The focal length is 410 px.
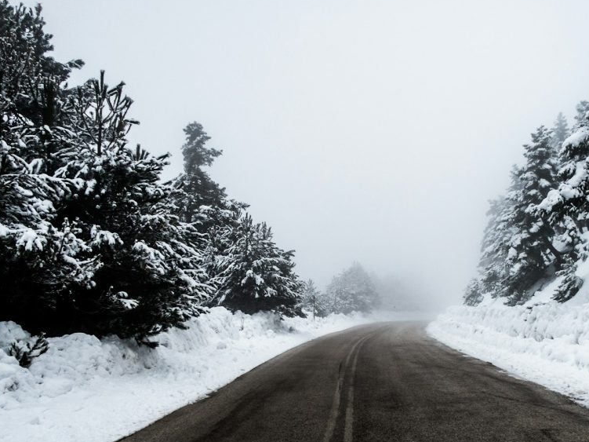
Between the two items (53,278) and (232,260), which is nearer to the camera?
(53,278)

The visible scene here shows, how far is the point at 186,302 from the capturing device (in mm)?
12048

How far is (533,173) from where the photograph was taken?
22.8m

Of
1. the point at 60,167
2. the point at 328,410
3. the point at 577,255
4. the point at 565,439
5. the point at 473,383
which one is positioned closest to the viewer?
the point at 565,439

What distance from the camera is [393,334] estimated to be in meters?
25.7

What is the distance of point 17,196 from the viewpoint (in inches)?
340

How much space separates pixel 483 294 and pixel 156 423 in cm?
3640

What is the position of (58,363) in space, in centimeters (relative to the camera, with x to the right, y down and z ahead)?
(-449, 277, 900)

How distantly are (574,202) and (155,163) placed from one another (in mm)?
14820

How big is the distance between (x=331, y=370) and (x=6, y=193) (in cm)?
839

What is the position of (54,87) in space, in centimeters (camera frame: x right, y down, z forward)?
(-636, -365, 1244)

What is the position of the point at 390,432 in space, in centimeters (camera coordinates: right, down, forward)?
(135, 291, 556)

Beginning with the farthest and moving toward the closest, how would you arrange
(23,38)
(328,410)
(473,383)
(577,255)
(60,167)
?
(577,255) → (23,38) → (60,167) → (473,383) → (328,410)

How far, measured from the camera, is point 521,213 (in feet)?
77.1

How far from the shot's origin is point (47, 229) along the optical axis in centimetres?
842

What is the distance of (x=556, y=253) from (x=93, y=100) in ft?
85.5

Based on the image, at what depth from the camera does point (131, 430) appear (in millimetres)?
6789

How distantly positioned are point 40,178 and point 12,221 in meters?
1.01

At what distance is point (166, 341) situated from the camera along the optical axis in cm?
1316

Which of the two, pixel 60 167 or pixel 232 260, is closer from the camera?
pixel 60 167

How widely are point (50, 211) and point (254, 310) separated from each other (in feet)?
57.5

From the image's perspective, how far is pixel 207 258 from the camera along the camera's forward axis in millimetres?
26621
